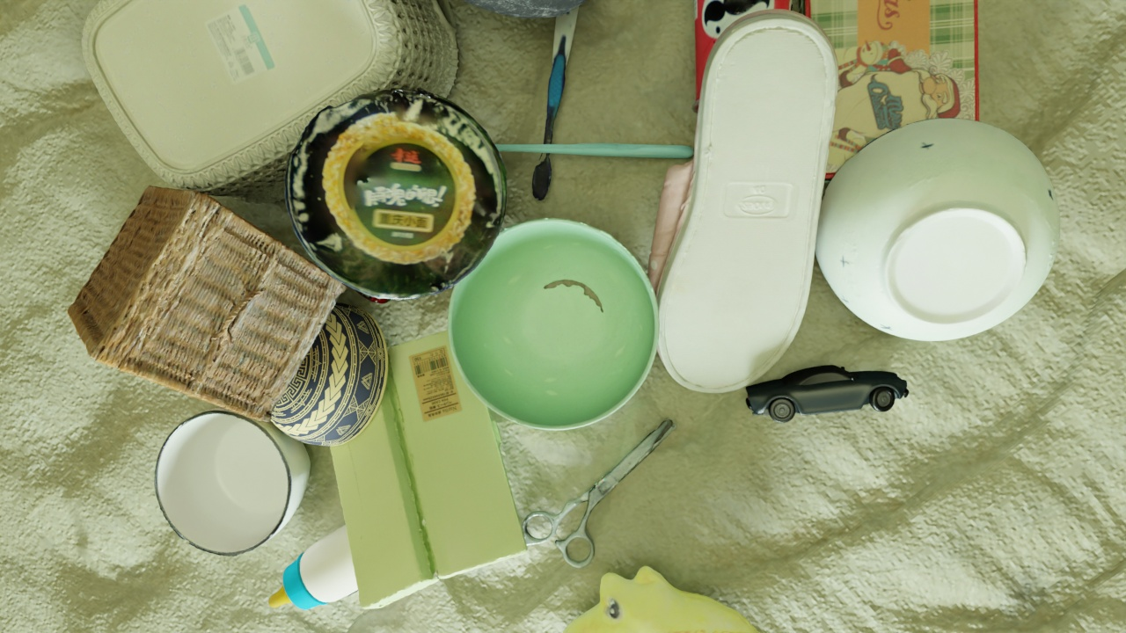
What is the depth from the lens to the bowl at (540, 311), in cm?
59.8
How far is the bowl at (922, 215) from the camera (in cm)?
53.0
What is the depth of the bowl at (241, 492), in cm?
65.2
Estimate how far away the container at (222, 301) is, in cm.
56.5
